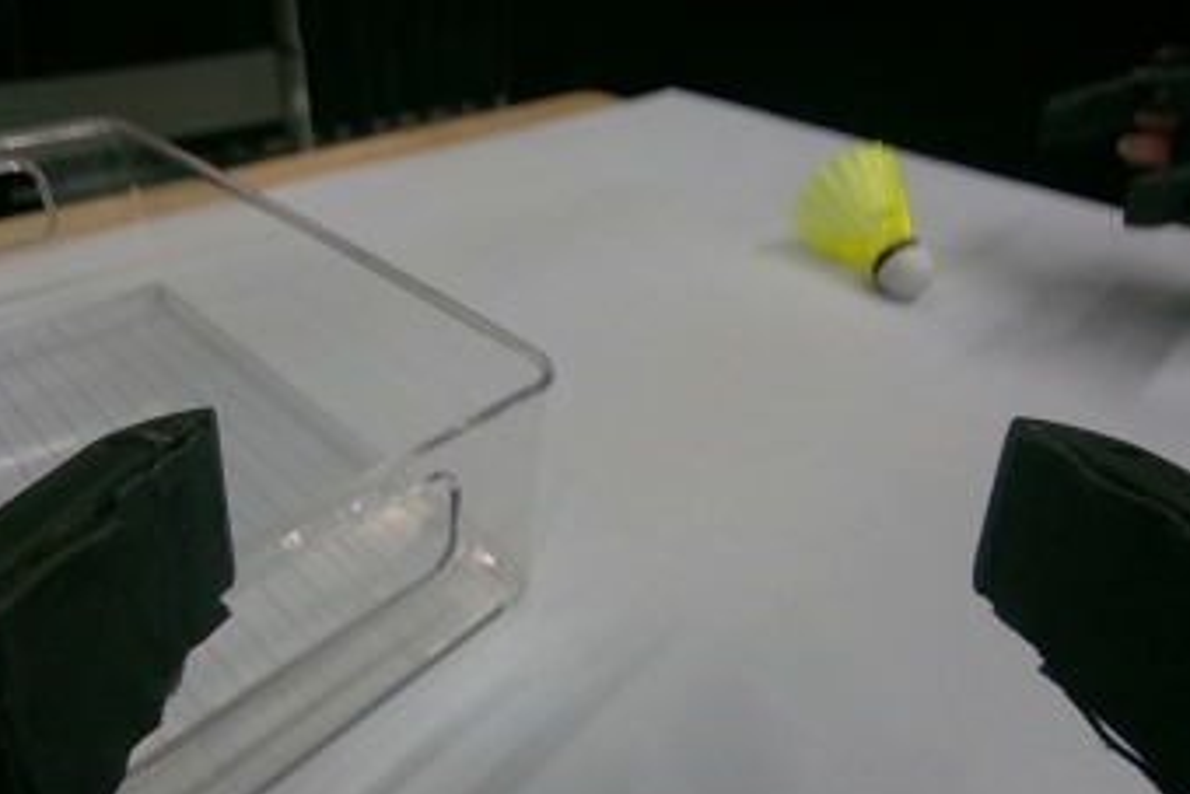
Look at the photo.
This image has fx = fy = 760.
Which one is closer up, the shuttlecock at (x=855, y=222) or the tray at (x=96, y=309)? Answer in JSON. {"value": "tray"}
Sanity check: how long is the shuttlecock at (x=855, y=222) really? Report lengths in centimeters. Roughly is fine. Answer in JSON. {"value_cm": 8}
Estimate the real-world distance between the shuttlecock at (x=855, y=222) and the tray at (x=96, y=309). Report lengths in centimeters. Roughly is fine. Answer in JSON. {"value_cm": 38}
